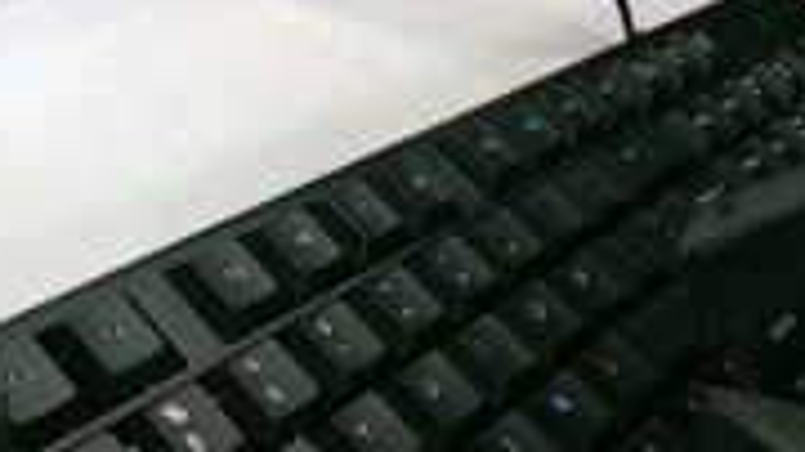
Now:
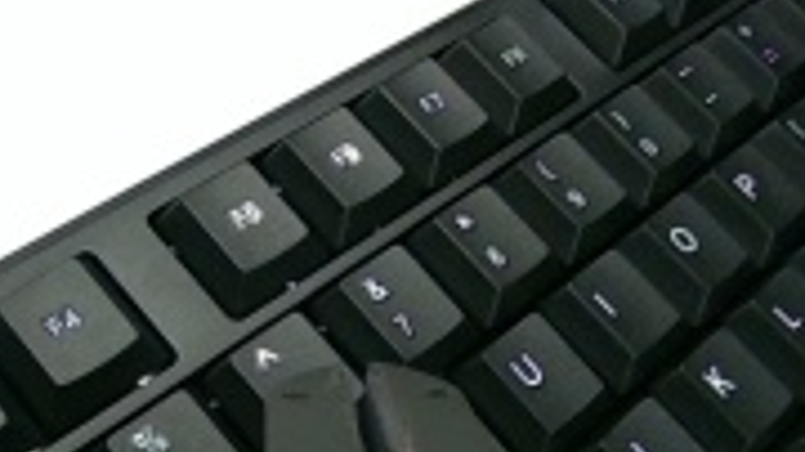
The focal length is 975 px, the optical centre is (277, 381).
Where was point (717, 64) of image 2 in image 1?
[561, 197]
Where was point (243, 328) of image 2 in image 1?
[232, 348]
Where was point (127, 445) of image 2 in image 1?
[159, 415]
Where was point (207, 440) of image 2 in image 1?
[213, 416]
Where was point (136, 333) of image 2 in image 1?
[163, 343]
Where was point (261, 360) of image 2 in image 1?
[247, 368]
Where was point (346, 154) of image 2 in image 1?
[303, 238]
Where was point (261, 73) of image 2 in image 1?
[234, 190]
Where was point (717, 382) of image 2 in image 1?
[561, 403]
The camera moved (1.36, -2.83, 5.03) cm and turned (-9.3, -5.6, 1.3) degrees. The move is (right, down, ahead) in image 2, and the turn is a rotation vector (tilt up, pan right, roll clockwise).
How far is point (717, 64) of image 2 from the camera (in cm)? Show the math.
Match in image 1: (561, 197)
Lens distortion: small
Without the rotation = (561, 197) rotated by (9.3, 5.6, -1.3) degrees = (678, 8)
Parallax in y = 8 - 64 = -56 px
Pixels from centre = 8 - 381 = -373 px
Depth = (focal length * move down - pixels from centre * move ahead) / parallax = (975 * (-2.83) - (-373) * 5.03) / (-56) = (-2759.25 - (-1876.19)) / (-56) = -883.06 / (-56) = 15.8 cm
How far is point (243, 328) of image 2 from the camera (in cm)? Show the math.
Match in image 1: (232, 348)
Lens distortion: small
Without the rotation = (232, 348) rotated by (9.3, 5.6, -1.3) degrees = (325, 187)
Parallax in y = 187 - 328 = -141 px
Pixels from centre = 187 - 381 = -194 px
Depth = (focal length * move down - pixels from centre * move ahead) / parallax = (975 * (-2.83) - (-194) * 5.03) / (-141) = (-2759.25 - (-975.82)) / (-141) = -1783.43 / (-141) = 12.6 cm
